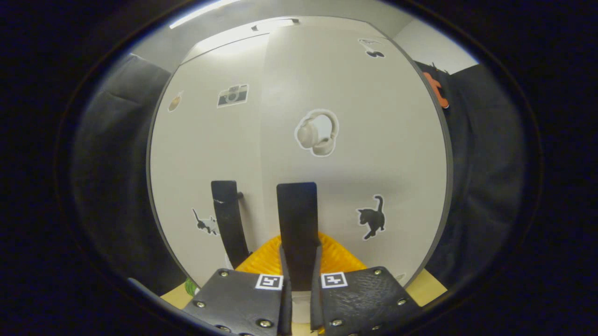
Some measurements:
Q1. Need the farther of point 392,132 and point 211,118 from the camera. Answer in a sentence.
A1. My answer is point 211,118.

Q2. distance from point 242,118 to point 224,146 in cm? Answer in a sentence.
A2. It comes to 4.4 cm.

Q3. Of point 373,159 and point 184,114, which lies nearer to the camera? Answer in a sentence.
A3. The closer one is point 373,159.

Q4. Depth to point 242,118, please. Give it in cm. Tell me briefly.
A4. Roughly 16.3 cm.

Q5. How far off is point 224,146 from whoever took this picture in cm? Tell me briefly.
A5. 16.6 cm from the camera.

